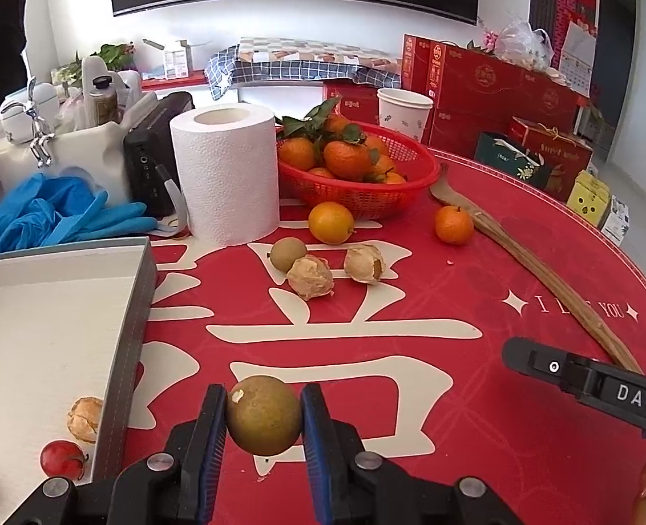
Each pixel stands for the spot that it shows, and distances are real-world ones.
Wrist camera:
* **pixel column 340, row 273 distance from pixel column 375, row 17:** 6.0 feet
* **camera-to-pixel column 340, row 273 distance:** 0.9 feet
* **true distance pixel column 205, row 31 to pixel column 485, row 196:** 5.7 feet
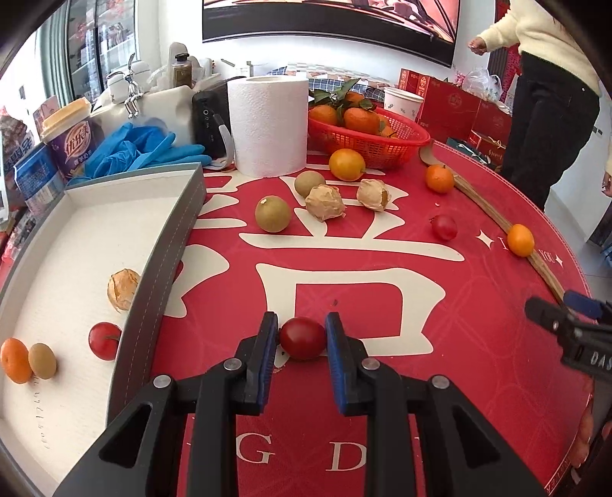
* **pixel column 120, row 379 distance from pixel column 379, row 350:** 0.5 feet
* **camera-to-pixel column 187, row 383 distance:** 0.2 feet
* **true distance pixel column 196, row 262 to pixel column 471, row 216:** 0.9 feet
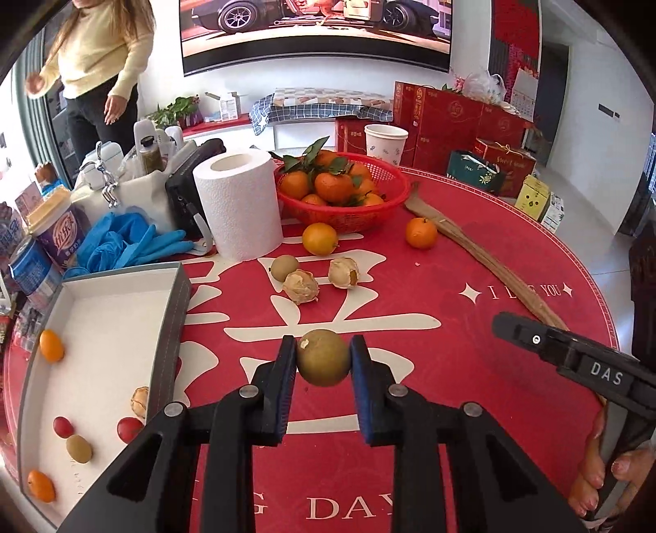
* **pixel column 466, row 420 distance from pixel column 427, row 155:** 4.9 feet
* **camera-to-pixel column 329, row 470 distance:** 0.4 feet
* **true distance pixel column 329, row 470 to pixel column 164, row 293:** 0.7 feet
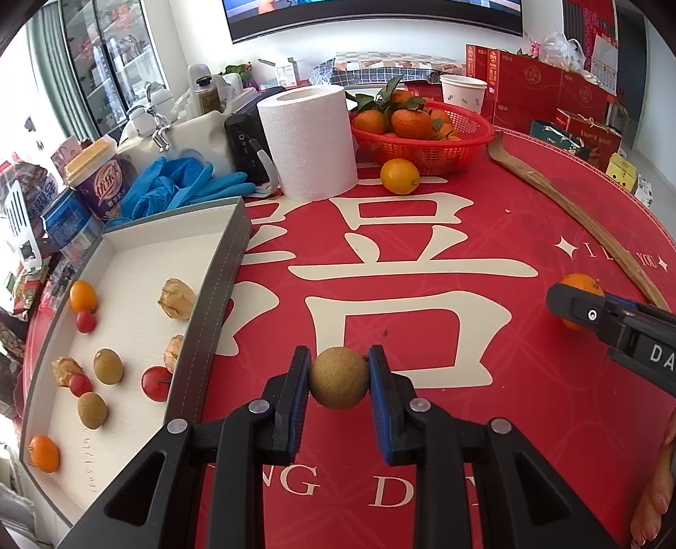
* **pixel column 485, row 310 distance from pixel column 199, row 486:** 0.6 feet
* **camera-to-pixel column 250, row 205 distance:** 0.9 feet
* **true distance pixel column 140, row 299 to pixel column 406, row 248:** 0.8 feet
